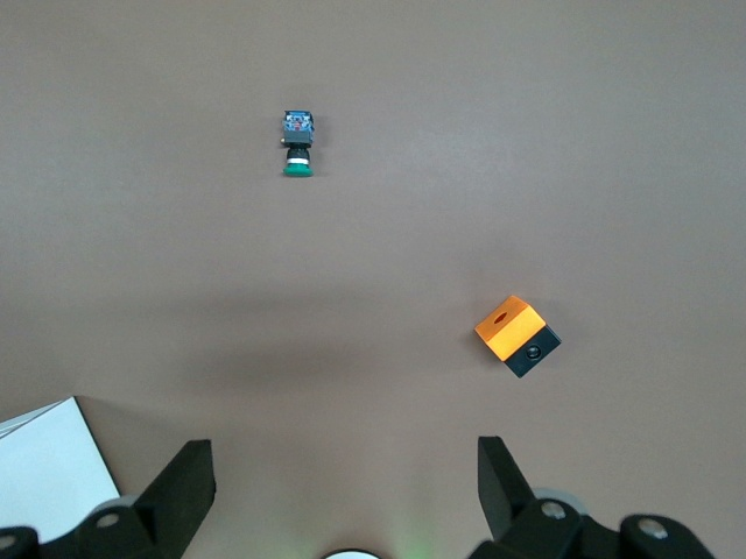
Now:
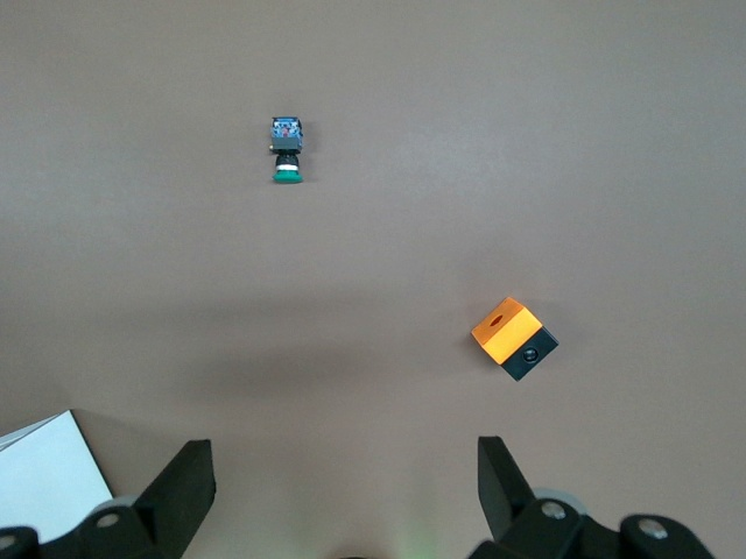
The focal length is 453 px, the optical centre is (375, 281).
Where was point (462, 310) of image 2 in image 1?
[466, 307]
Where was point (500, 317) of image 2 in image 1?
[504, 314]
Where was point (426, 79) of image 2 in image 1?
[437, 78]
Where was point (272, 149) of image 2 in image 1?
[283, 142]
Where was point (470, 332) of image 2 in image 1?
[474, 329]
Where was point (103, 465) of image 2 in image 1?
[105, 452]
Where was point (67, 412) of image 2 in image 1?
[71, 399]
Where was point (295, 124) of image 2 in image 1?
[307, 117]
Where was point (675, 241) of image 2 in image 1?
[677, 245]
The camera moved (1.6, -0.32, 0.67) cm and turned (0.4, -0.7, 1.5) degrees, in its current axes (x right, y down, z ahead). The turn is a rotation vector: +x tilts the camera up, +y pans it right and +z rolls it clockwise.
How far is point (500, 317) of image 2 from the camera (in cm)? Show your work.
In image 1: (504, 314)
Lens distortion: small
Without the rotation = (504, 314) rotated by (-0.4, 0.7, -1.5) degrees = (511, 314)
Shift in x = 511 - 500 = 11 px
Pixels from centre = 511 - 375 = 136 px
Depth = (focal length * move right - pixels from centre * move ahead) / shift = (453 * 1.6 - 136 * 0.67) / 11 = (724.8 - 91.12) / 11 = 633.68 / 11 = 57.6 cm
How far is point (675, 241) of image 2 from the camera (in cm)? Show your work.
In image 1: (677, 245)
Lens distortion: small
Without the rotation = (677, 245) rotated by (-0.4, 0.7, -1.5) degrees = (684, 240)
Shift in x = 684 - 675 = 9 px, too small to triangulate
Depth ~ 60.2 cm
